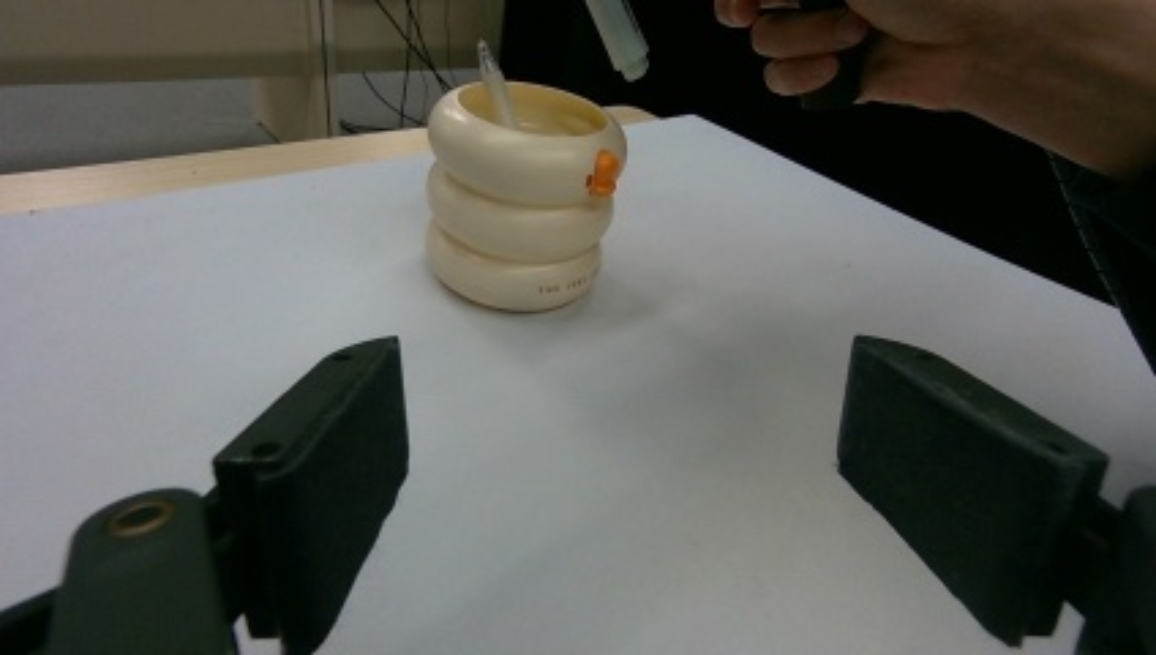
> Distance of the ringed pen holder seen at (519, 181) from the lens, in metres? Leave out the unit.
0.274
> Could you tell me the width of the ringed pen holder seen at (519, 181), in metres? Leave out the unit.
0.095
